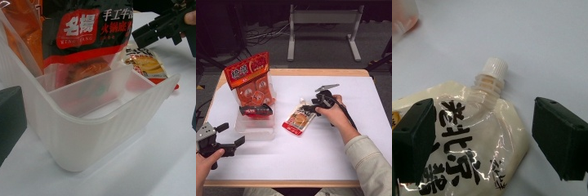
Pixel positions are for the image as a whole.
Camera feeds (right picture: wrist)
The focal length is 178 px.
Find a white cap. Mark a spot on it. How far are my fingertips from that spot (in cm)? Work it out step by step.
Where the fingertips would meet: pixel (483, 108), depth ~ 11.2 cm
White cap: pixel (496, 68), depth ~ 12.6 cm
Ahead = object depth - fingertip depth = 12.6 - 11.2 = 1.4 cm
Right of the fingertips ~ 1.0 cm
Down from the fingertips ~ -2.8 cm
Distance = sqrt(ahead**2 + right**2 + down**2) = sqrt(1.4**2 + 1.0**2 + (-2.8)**2) = 3.3 cm
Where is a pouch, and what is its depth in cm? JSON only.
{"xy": [459, 155], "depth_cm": 10.3}
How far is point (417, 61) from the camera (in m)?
0.174
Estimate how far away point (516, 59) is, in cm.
15.2
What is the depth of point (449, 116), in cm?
12.2
